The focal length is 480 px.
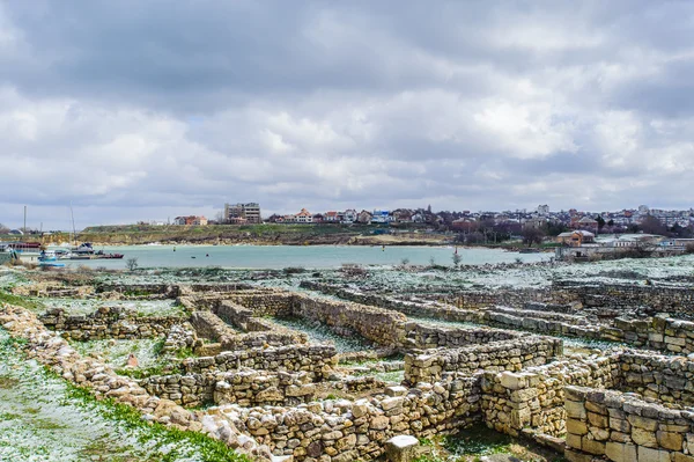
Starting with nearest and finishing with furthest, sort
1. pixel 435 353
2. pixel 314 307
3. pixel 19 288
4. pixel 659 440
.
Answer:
1. pixel 659 440
2. pixel 435 353
3. pixel 314 307
4. pixel 19 288

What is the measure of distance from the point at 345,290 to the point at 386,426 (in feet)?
64.2

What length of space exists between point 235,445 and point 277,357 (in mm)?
5594

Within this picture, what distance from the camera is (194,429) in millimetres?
5898

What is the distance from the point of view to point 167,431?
5742mm

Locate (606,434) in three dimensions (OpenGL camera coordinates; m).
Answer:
(3.78, -2.96, -6.93)

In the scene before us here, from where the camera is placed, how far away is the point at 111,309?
709 inches

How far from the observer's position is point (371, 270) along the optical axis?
195 ft

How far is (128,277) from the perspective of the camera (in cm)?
4759

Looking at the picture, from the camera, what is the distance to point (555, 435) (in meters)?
8.48

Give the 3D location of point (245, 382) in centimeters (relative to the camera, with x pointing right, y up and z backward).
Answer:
(-195, -292, -919)

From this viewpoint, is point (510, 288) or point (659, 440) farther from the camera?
point (510, 288)

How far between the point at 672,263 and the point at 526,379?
54717 mm

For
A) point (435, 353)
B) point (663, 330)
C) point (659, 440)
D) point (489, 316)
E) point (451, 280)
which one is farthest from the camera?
point (451, 280)

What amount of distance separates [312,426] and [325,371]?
452cm

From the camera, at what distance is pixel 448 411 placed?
824 centimetres

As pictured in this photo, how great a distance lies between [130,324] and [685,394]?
16.1 meters

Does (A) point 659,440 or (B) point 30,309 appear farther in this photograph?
(B) point 30,309

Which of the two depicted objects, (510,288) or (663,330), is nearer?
(663,330)

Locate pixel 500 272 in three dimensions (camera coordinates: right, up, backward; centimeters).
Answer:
(1601, -435, -4978)

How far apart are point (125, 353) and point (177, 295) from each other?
13.5 m

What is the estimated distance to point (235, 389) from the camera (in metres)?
9.07

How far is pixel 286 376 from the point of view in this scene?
9.41m
